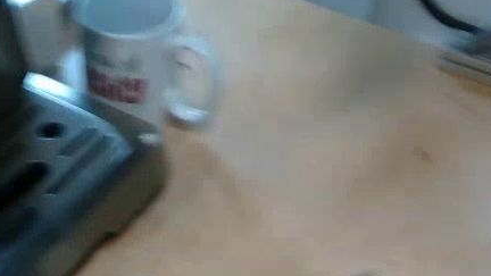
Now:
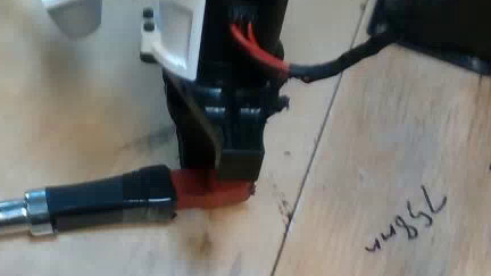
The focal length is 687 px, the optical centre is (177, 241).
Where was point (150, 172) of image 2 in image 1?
out of view
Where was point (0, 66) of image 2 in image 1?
[199, 215]
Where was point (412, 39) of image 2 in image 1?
out of view
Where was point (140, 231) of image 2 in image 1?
out of view
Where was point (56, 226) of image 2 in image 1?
out of view
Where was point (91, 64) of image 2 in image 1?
[277, 220]
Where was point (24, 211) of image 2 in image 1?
out of view
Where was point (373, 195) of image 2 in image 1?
out of view
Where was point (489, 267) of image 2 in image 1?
out of view
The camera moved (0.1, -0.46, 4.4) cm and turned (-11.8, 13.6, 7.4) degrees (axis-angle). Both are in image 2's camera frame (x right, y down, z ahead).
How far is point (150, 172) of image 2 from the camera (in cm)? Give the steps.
Match in image 1: out of view, so can't triangulate
Depth: about 39.2 cm
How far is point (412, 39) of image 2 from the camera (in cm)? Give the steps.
Match in image 1: out of view, so can't triangulate
Depth: about 49.3 cm
